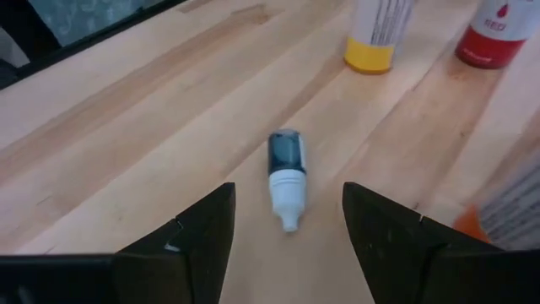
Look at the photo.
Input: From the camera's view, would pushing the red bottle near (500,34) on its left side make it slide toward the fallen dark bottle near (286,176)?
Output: no
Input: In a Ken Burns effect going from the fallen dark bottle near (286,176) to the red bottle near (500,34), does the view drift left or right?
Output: right
